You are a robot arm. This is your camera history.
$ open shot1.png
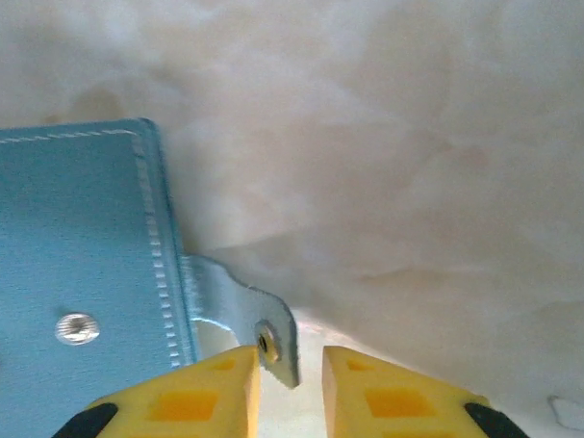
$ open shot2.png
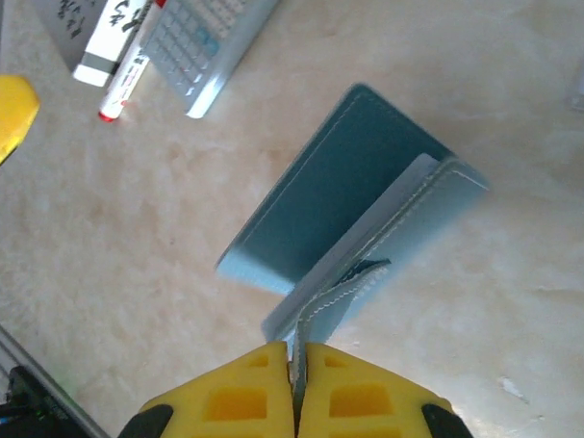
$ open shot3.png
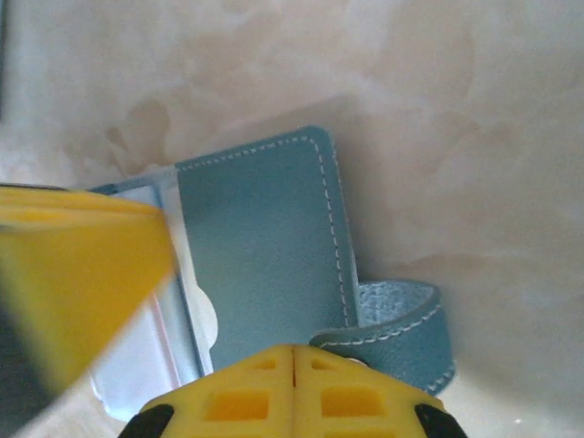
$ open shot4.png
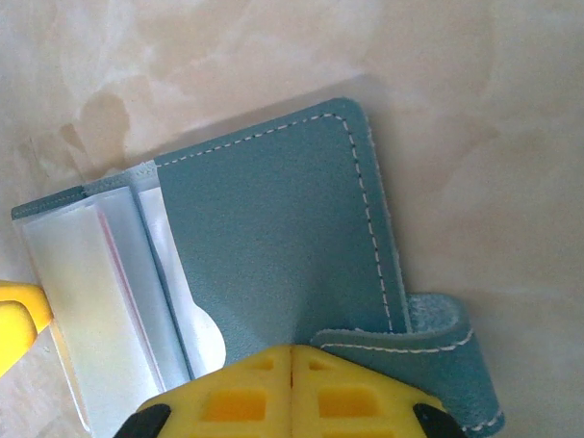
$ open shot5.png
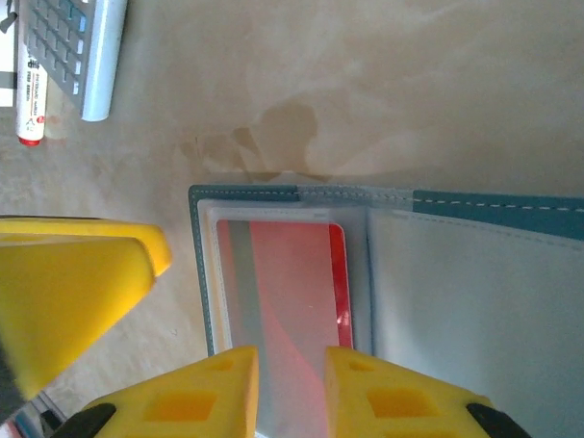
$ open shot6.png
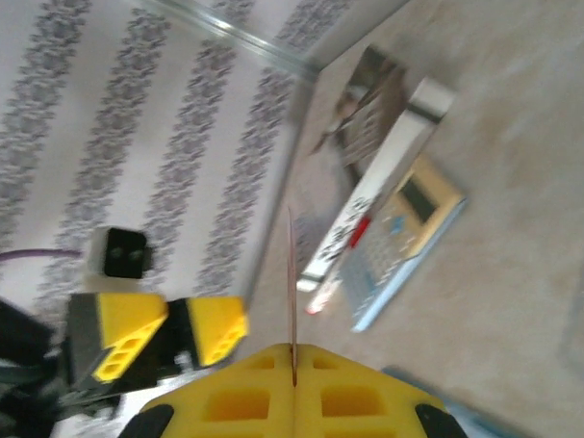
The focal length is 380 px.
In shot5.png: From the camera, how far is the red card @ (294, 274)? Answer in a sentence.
It's roughly 12.3 centimeters from the lens.
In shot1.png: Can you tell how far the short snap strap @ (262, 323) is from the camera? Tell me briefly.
About 9.6 centimeters from the camera.
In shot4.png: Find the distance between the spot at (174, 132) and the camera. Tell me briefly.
10.4 centimeters from the camera.
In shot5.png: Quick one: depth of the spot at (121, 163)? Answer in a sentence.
The spot at (121, 163) sits about 20.9 centimeters away.
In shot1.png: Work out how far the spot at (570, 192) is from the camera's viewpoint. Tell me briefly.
Approximately 7.7 centimeters.
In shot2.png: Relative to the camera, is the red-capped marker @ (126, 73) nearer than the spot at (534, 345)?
No.
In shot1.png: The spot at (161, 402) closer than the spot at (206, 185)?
Yes.
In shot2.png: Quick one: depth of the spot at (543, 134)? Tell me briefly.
Depth: 15.8 centimeters.
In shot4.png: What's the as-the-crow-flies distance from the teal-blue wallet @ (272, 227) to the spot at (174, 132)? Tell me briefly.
About 4.2 centimeters apart.
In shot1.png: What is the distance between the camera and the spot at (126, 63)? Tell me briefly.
Approximately 11.6 centimeters.
